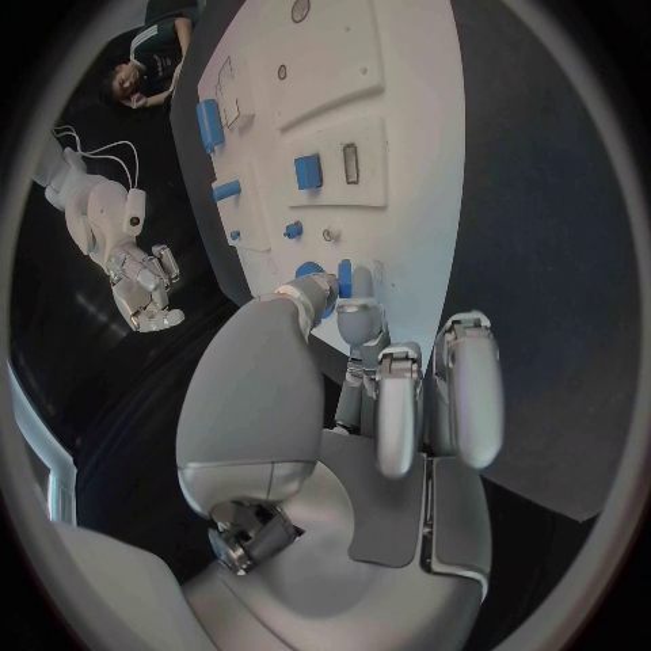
If I'm looking through this camera, how far away is the point at column 389, row 227 (meters)? -> 0.131
Tell me how far into the scene the point at column 417, row 225 sits, measured from the camera. In meters, please. -> 0.117
So how much further back is the point at column 273, row 238 than the point at column 308, row 242, then (meters)? -> 0.040
The point at column 389, row 227 to the point at column 327, row 202, how far (meters)? -> 0.057
